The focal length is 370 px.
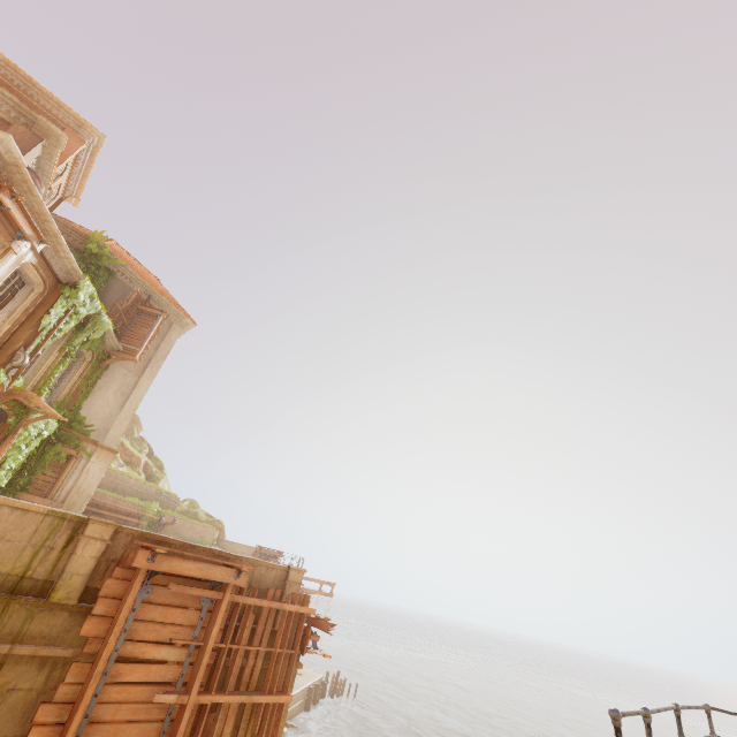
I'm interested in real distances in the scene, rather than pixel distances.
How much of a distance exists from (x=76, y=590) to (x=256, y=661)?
456 centimetres

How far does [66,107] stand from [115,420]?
14.7 metres

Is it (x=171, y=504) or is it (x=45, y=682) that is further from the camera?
(x=171, y=504)

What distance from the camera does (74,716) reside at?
641cm

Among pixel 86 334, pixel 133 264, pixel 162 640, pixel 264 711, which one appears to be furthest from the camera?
pixel 133 264

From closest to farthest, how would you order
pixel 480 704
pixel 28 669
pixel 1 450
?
1. pixel 28 669
2. pixel 1 450
3. pixel 480 704

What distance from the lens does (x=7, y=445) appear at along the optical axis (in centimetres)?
1364

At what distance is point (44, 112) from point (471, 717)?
59090mm

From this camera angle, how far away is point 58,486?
54.0 ft

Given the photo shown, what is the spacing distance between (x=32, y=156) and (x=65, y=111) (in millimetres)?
5534

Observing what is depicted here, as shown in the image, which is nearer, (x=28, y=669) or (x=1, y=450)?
(x=28, y=669)

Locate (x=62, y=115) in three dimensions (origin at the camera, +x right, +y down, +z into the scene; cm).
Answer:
(-1404, -1161, 1692)

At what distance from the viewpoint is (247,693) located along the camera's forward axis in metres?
8.58

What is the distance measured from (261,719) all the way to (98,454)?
14443mm

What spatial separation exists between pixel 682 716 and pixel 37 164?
128971 millimetres

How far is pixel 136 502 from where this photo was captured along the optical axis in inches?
961

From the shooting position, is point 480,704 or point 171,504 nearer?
point 171,504

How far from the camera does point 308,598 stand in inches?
405

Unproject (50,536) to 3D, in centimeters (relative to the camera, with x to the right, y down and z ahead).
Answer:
(-617, 324, 714)

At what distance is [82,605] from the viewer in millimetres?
7152

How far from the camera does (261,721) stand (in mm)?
8789

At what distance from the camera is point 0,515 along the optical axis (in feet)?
22.1

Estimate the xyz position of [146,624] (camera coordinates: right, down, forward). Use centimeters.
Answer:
(-462, 534, 768)
